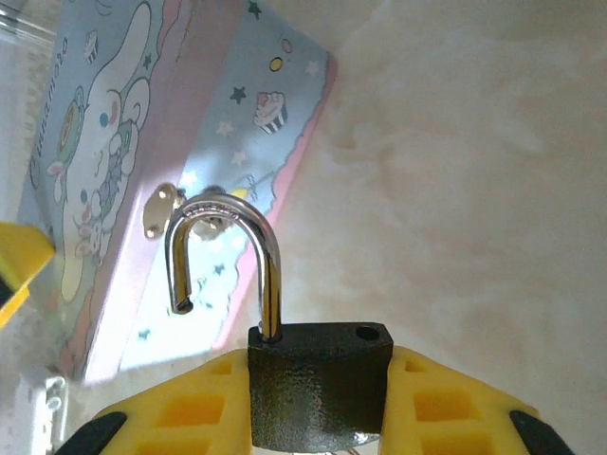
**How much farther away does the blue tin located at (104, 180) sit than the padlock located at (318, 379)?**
The blue tin located at (104, 180) sits deeper in the scene than the padlock located at (318, 379), by 0.065 m.

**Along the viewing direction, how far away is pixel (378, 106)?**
From the viewpoint of this photo, pixel (378, 106) is 0.155 m away.

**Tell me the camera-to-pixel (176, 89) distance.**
The distance from the camera to pixel (176, 89) is 0.123 m.

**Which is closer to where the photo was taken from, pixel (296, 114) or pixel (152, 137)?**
Of pixel (296, 114) and pixel (152, 137), the lower depth value goes to pixel (152, 137).

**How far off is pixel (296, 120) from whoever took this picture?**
Pixel (296, 120) lies at roughly 0.167 m from the camera.

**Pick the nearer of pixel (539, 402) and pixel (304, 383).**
Between pixel (304, 383) and pixel (539, 402), the nearer to the camera turns out to be pixel (304, 383).

